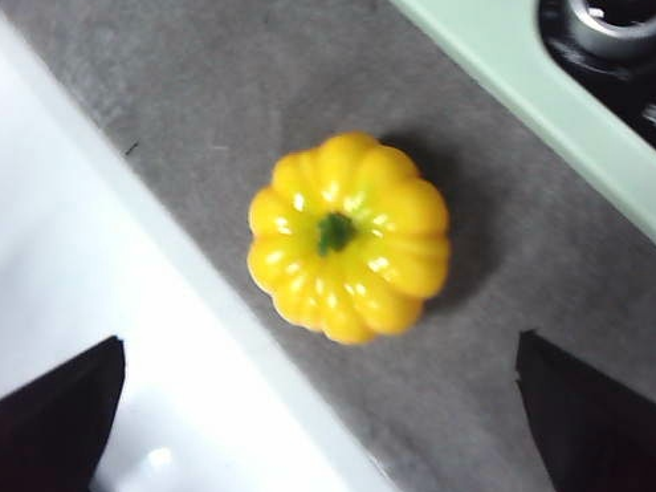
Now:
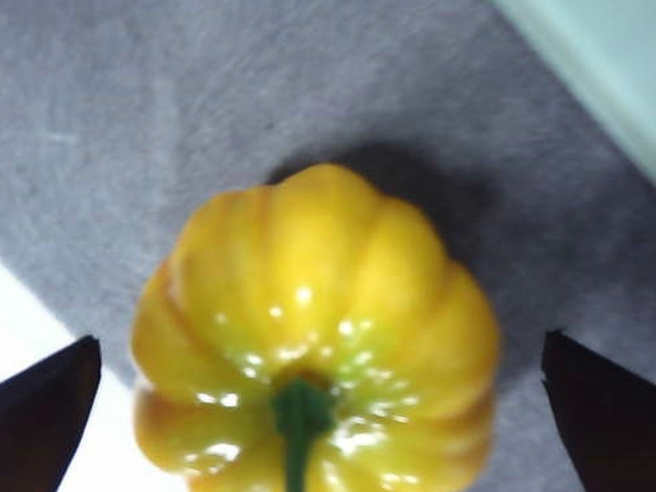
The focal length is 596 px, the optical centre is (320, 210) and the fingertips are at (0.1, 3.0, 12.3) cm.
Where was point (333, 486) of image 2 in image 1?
[347, 267]
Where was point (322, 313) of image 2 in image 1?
[340, 185]
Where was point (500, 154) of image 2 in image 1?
[461, 136]
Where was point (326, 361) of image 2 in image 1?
[342, 206]
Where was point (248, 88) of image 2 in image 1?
[320, 112]
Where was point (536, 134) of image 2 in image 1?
[480, 123]
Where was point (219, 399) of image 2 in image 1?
[290, 227]
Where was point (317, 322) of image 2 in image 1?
[338, 189]
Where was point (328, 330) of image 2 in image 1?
[343, 192]
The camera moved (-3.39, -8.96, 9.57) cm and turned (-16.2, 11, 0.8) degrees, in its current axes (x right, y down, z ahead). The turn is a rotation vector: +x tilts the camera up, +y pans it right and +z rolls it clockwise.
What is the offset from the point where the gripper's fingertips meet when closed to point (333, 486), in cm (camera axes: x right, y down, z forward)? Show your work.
In image 1: (347, 267)
Lens distortion: small
With the camera's turn undone = (347, 267) rotated by (16.2, -11, -0.8) degrees = (230, 97)
Shift in y = 97 - 486 = -389 px
Pixels from centre = 97 - 210 = -113 px
Depth = (focal length * move down - pixels from centre * move ahead) / shift = (596 * (-8.96) - (-113) * 9.57) / (-389) = (-5340.16 - (-1081.41)) / (-389) = -4258.75 / (-389) = 10.9 cm
Right of the camera = (x - centre x) * depth / focal length = (333 - 320) * 10.9 / 596 = 0.2 cm
Down from the camera = (y - centre y) * depth / focal length = (486 - 210) * 10.9 / 596 = 5.0 cm
From the fingertips = (right, down, depth) - fingertips = (0.2, 5.0, 10.9) - (0.1, 3.0, 12.3) = (0.1, 2.0, -1.4) cm
Would the fingertips close on that exact spot? maybe
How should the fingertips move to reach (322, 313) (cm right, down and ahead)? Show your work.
In image 1: (340, 185)
Lens distortion: small
With the camera's turn undone = (340, 185) rotated by (16.2, -11, -0.8) degrees = (220, 8)
Shift in y = 8 - 313 = -305 px
Pixels from centre = 8 - 210 = -202 px
Depth = (focal length * move down - pixels from centre * move ahead) / shift = (596 * (-8.96) - (-202) * 9.57) / (-305) = (-5340.16 - (-1933.14)) / (-305) = -3407.02 / (-305) = 11.2 cm
Right of the camera = (x - centre x) * depth / focal length = (322 - 320) * 11.2 / 596 = 0.0 cm
Down from the camera = (y - centre y) * depth / focal length = (313 - 210) * 11.2 / 596 = 1.9 cm
From the fingertips = (right, down, depth) - fingertips = (0.0, 1.9, 11.2) - (0.1, 3.0, 12.3) = (-0.1, -1.1, -1.1) cm
Would the fingertips close on that exact spot? maybe
